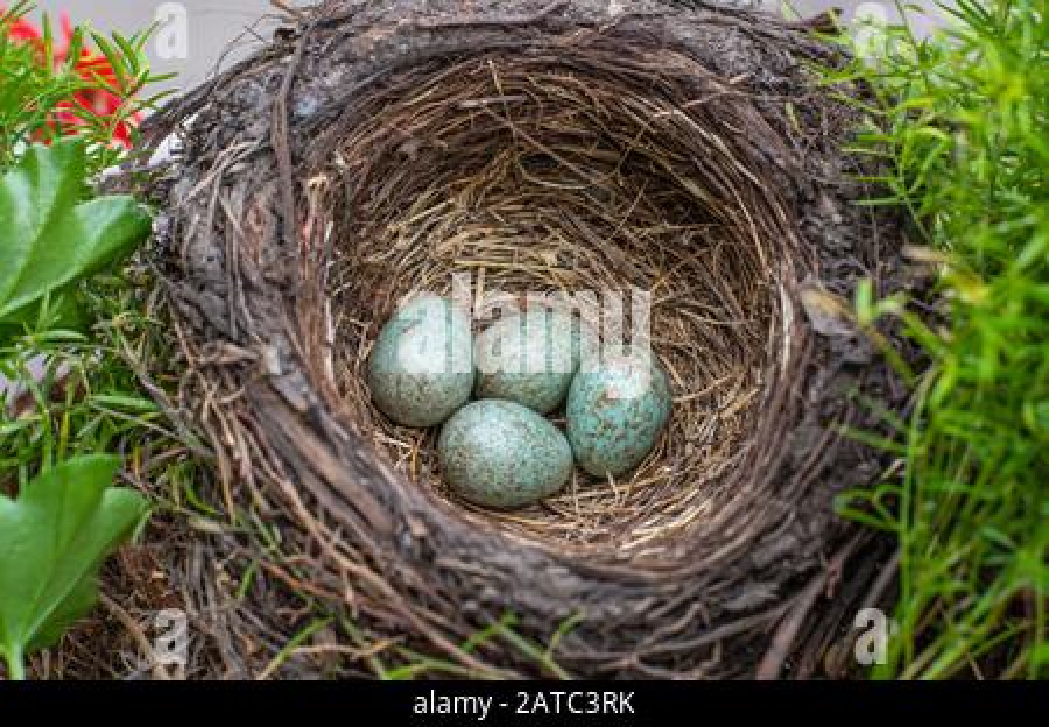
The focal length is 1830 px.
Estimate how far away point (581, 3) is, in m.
0.387
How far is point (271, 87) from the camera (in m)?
0.370
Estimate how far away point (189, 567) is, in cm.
33.5
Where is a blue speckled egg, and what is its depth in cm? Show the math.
Location: (502, 455)
Edges: (439, 441), (569, 469)
Apparent span = √((569 − 439)² + (469 − 441)²) = 133 px
Actual span ≈ 2.8 cm
Depth = focal length × actual span / apparent span = 1830 × 2.8 / 133 = 38.5 cm
